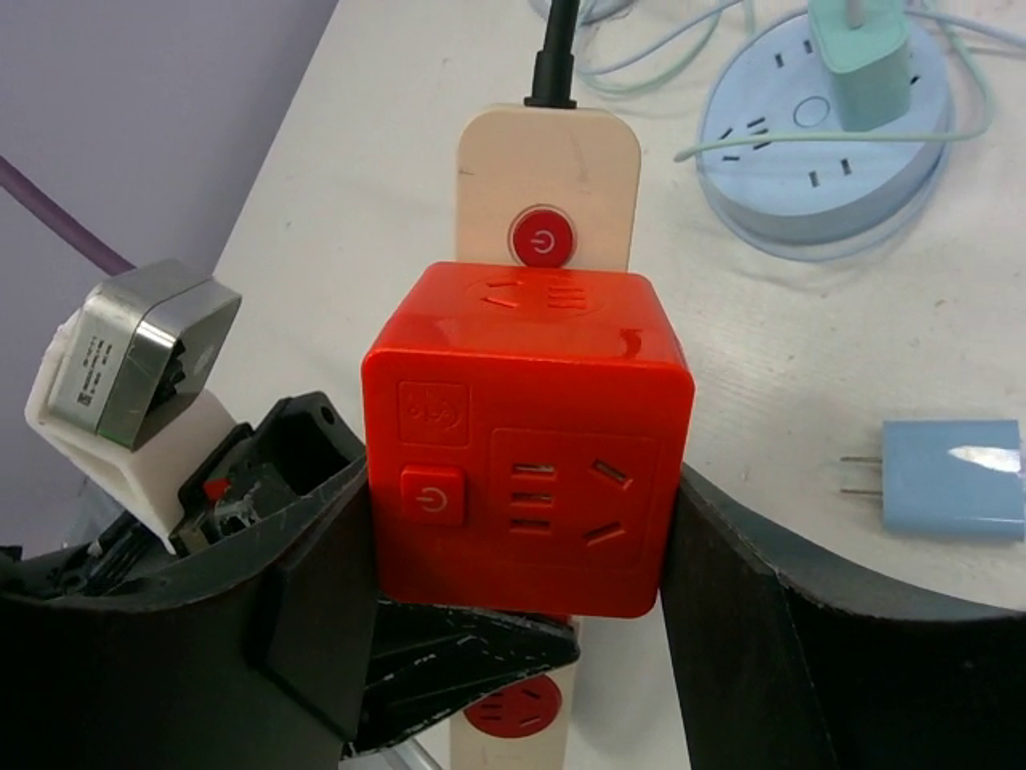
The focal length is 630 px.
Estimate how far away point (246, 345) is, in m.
0.51
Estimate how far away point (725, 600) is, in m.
0.09
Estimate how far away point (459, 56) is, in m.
0.45
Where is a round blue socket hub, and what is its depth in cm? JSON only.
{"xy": [802, 178], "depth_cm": 27.0}
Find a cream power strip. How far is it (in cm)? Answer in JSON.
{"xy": [549, 161], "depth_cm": 15.2}
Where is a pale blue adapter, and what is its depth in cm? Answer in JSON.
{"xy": [954, 478], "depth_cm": 21.7}
